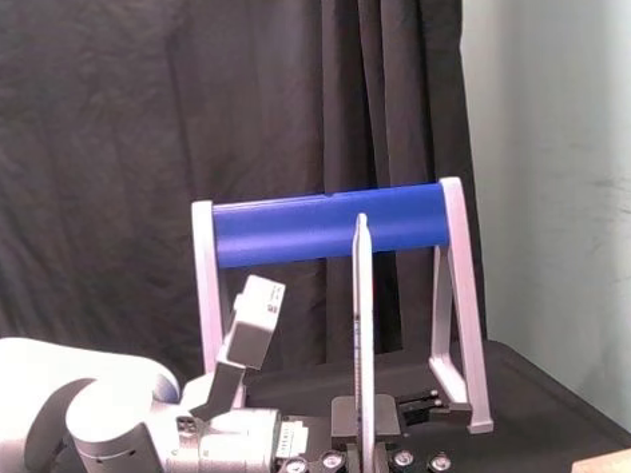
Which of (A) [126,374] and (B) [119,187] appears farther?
(B) [119,187]

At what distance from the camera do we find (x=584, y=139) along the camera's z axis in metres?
0.940

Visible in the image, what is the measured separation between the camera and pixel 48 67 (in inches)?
50.85

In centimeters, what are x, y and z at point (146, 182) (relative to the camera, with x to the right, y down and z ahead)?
(-41.2, -13.3, 129.2)

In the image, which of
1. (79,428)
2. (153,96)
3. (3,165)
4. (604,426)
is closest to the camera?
(79,428)

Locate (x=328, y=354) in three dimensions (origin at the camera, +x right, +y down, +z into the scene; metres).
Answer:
(0.028, 0.258, 1.159)

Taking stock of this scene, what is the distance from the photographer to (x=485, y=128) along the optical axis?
1286 mm

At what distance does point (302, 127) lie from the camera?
1.151m

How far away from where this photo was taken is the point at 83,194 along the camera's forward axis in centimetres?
133.1

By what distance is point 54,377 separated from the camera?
416mm

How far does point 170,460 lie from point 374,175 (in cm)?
80.6

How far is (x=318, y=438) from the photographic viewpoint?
390mm

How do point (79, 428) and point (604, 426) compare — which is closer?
point (79, 428)

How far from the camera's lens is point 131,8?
1225 mm

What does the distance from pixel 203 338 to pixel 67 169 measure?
965 mm

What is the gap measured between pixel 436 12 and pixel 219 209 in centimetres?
55.1

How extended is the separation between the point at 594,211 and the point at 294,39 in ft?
2.298

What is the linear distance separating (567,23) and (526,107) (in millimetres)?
205

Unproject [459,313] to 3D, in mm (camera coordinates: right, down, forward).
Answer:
(161, 86, 585)

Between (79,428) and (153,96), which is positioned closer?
(79,428)

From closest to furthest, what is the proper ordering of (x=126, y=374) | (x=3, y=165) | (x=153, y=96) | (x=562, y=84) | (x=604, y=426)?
(x=126, y=374)
(x=604, y=426)
(x=562, y=84)
(x=153, y=96)
(x=3, y=165)

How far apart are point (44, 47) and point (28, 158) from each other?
0.913ft

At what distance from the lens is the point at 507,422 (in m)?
0.594
